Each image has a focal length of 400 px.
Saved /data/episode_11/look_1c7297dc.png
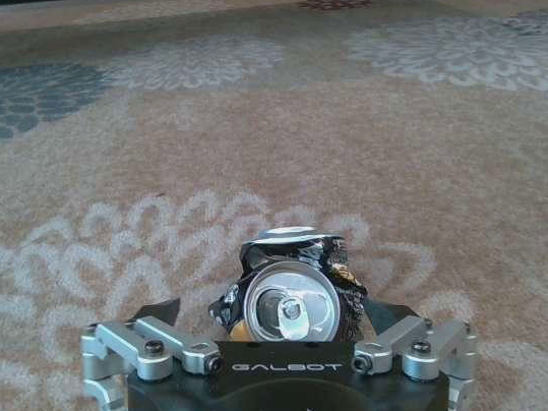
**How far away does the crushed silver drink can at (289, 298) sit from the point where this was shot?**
209mm.

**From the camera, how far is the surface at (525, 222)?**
312mm.

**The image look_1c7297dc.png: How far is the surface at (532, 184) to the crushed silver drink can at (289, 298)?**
267mm.

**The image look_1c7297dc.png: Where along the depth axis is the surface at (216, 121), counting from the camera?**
491mm.

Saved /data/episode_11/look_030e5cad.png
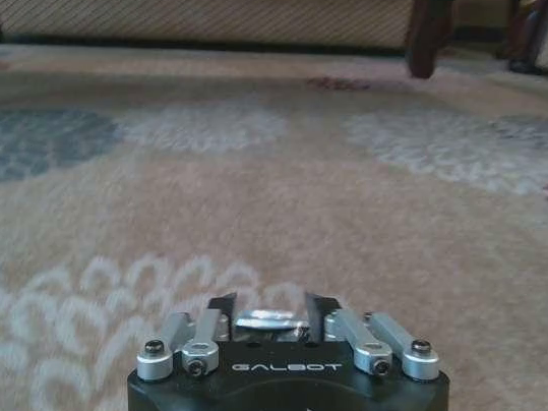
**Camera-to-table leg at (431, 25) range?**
1285mm.

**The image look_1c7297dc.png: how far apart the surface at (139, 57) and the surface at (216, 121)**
370mm.

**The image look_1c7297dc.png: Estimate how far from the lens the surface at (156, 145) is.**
445mm.

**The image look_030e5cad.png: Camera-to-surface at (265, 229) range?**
440mm.

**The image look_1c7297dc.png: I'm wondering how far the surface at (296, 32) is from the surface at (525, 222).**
671mm.

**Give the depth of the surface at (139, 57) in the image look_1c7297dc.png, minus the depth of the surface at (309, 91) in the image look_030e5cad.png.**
-319mm.

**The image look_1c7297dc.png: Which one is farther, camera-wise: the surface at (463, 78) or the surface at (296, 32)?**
The surface at (296, 32).

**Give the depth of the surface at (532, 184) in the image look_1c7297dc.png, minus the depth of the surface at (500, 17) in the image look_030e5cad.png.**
-2015mm.

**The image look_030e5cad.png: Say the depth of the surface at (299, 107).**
914mm.

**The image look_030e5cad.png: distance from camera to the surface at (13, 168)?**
535mm.

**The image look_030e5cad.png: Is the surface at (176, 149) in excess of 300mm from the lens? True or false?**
True.

